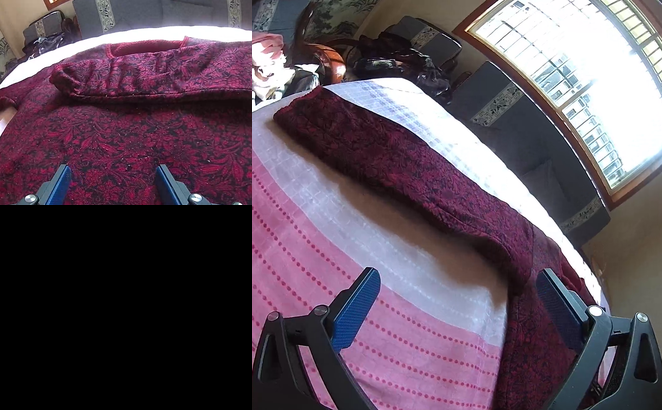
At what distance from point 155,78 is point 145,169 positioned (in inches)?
4.62

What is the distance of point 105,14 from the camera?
3.753 feet

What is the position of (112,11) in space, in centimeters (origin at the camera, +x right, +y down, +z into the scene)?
(-8.9, -75.3, 111.3)

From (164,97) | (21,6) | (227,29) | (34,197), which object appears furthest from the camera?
(21,6)

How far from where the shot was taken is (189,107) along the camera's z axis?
0.566 ft

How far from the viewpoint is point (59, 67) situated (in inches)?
9.70

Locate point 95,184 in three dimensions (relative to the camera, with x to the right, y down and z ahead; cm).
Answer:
(-2.6, 7.1, 12.0)

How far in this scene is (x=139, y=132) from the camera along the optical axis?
0.514 ft

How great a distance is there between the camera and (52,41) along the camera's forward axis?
37.40 inches

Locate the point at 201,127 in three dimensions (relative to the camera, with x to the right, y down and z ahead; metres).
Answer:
(0.080, 0.024, 0.151)

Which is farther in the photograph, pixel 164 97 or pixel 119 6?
pixel 119 6

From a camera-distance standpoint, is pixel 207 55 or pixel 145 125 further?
pixel 207 55

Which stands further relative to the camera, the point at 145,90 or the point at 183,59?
the point at 183,59

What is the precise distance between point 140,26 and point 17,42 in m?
1.544

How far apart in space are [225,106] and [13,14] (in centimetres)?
214.6

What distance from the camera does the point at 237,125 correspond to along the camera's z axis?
5.56 inches

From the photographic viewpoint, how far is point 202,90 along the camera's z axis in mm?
162

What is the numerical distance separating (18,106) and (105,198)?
26.3 cm

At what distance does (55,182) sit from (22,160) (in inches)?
3.94

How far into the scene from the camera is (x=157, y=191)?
4.41 inches

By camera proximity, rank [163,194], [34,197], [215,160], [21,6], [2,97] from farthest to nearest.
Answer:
[21,6] > [2,97] > [215,160] > [163,194] > [34,197]

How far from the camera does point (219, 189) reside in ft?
0.328

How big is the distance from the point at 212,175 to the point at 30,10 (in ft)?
6.570
